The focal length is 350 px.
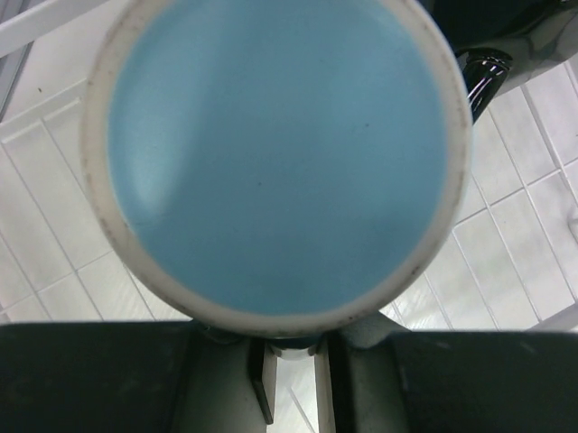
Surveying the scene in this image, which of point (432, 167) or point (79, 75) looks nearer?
point (432, 167)

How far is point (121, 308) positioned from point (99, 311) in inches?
0.61

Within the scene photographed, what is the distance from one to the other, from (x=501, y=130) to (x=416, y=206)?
23.3 cm

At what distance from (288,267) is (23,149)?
262 millimetres

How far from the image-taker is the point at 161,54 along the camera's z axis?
0.208ft

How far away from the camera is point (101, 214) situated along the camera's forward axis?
6.3 cm

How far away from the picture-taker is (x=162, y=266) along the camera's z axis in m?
0.063

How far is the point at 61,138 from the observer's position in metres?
0.240

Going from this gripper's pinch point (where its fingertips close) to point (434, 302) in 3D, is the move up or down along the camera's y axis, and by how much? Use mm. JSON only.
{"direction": "down", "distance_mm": 43}

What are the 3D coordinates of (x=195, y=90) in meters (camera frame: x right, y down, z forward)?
(-0.018, -0.023, 0.063)

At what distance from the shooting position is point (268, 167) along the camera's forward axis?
6.3 cm

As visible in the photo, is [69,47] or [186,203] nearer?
[186,203]

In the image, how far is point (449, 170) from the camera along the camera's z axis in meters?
0.064

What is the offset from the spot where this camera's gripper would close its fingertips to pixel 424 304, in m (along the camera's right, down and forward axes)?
(0.094, 0.045, 0.107)

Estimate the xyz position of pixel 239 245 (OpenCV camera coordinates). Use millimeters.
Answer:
(-10, 5, 63)

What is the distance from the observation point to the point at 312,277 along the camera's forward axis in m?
0.063

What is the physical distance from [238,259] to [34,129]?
253 millimetres

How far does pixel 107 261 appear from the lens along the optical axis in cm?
24.6

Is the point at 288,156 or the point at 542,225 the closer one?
the point at 288,156

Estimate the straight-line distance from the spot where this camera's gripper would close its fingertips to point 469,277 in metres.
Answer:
0.168

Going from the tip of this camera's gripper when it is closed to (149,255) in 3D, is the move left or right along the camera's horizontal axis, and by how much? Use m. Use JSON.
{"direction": "left", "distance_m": 0.027}

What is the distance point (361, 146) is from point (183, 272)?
39 millimetres

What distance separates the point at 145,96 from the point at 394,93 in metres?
0.045

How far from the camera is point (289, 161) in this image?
63 millimetres

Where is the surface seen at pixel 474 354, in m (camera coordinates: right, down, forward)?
(0.017, 0.013, 0.032)
